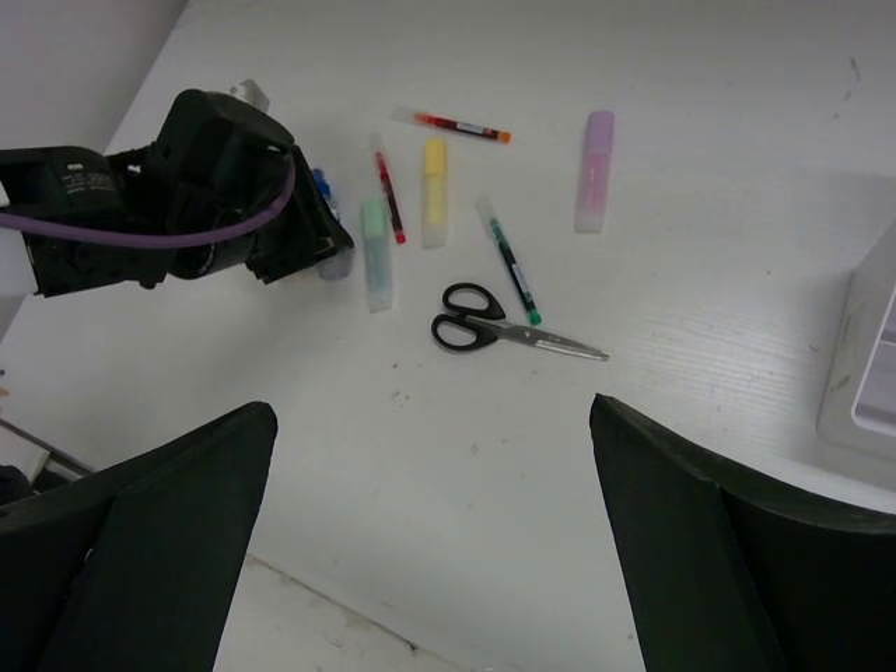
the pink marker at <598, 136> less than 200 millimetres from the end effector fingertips No
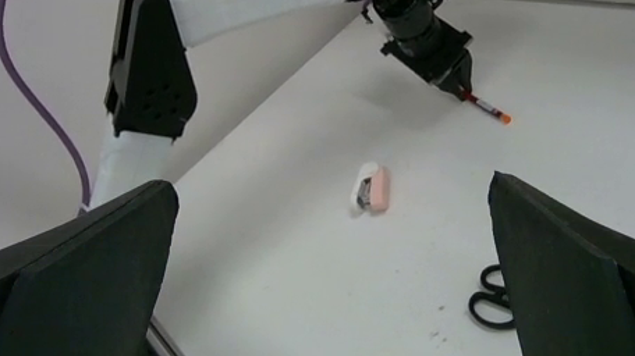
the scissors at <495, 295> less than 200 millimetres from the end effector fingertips No
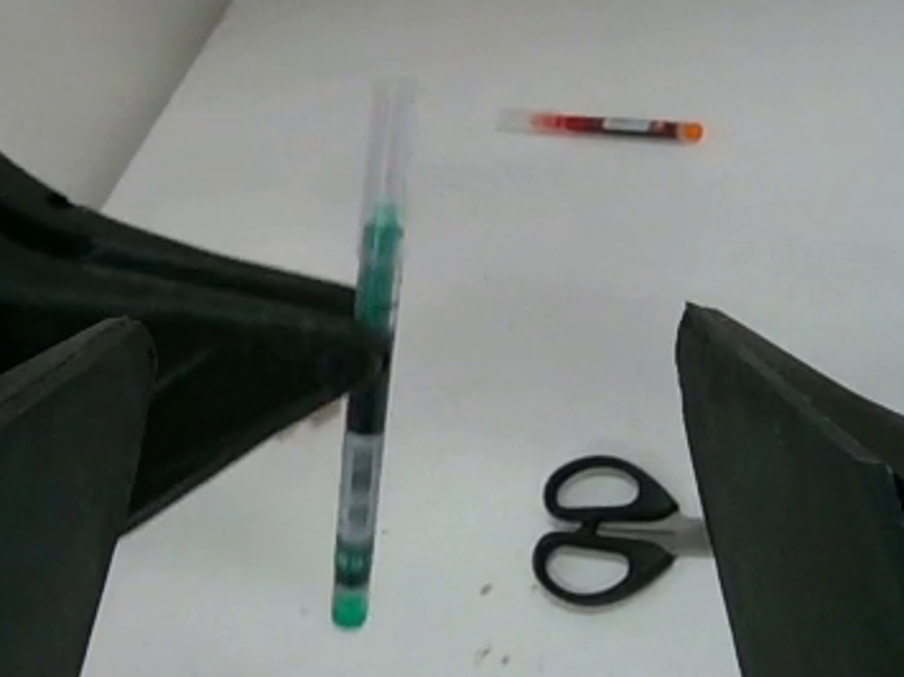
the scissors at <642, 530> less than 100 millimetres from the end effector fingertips No
